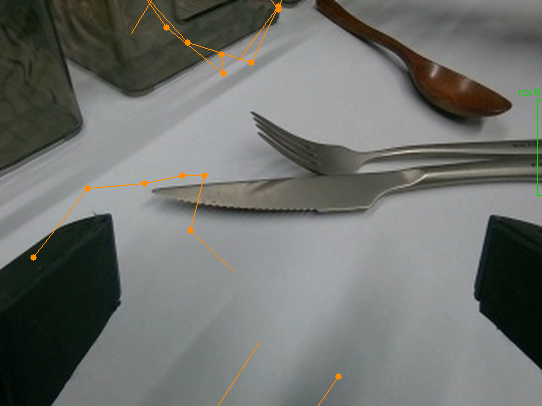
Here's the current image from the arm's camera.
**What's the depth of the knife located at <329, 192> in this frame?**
6.6 inches

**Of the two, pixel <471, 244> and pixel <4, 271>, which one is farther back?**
Pixel <471, 244>

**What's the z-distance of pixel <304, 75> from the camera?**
9.4 inches

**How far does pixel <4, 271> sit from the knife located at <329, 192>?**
5.1 inches

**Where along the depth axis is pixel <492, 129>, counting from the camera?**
8.7 inches

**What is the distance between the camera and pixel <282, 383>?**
4.5 inches

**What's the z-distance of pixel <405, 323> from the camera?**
5.2 inches

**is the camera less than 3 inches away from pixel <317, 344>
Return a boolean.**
False

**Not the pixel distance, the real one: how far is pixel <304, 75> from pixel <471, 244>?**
5.6 inches

